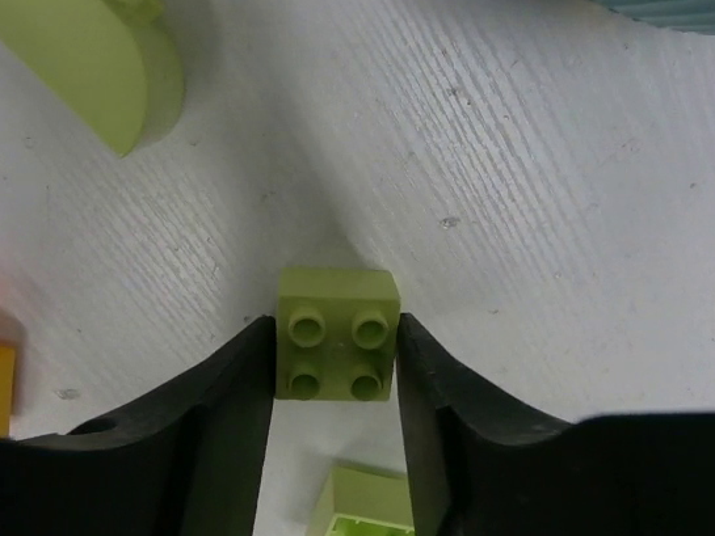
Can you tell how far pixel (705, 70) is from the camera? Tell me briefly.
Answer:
Relative to the camera, pixel (705, 70) sits at a depth of 135 mm.
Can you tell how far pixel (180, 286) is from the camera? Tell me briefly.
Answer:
Relative to the camera, pixel (180, 286) sits at a depth of 145 mm.
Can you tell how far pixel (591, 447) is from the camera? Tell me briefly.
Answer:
Relative to the camera, pixel (591, 447) sits at a depth of 33 mm.
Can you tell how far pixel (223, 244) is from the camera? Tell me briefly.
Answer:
Relative to the camera, pixel (223, 244) sits at a depth of 141 mm.
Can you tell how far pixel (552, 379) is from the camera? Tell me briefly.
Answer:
Relative to the camera, pixel (552, 379) sits at a depth of 167 mm.
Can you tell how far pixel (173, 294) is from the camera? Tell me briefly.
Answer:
Relative to the camera, pixel (173, 294) sits at a depth of 145 mm.
